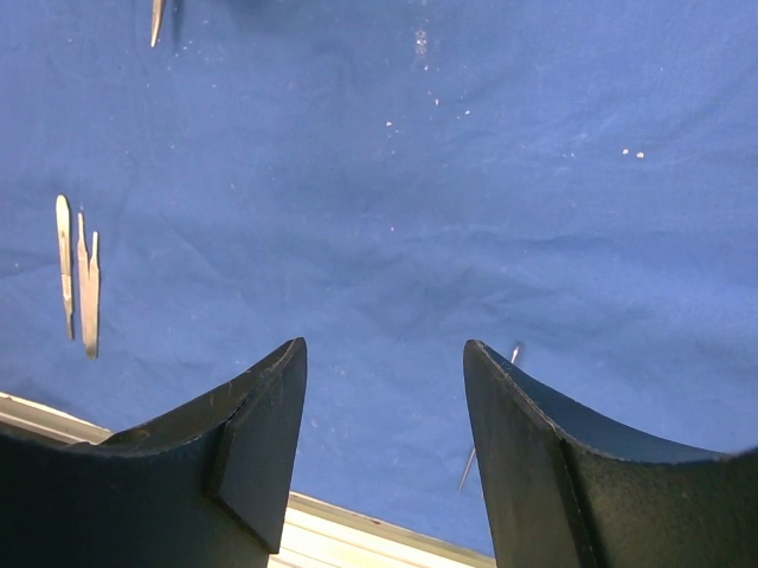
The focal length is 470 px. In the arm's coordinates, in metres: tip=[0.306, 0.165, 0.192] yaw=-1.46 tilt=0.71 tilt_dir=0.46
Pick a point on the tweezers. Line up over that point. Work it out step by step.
Tweezers: at (516, 349)
Where the gripper would land: (459, 266)
Gap right in the picture ≈ 0.040 m
Gap up in the picture ≈ -0.056 m
Picture right, in the arm's axes = (cos(yaw), sin(yaw)) = (cos(-1.46), sin(-1.46)) = (0.111, -0.994)
Picture up, in the arm's axes = (-sin(yaw), cos(yaw)) = (0.994, 0.111)
Move = gap right × picture right + gap up × picture up = 0.040 × (0.111, -0.994) + (-0.056) × (0.994, 0.111) = (-0.051, -0.046) m
New position = tip + move = (0.306, 0.165) + (-0.051, -0.046) = (0.255, 0.119) m
Distance to move = √((-0.051)² + (-0.046)²) = 0.069 m
Lined up before moving (within 0.02 m)? 0.069 ≥ 0.02, so no
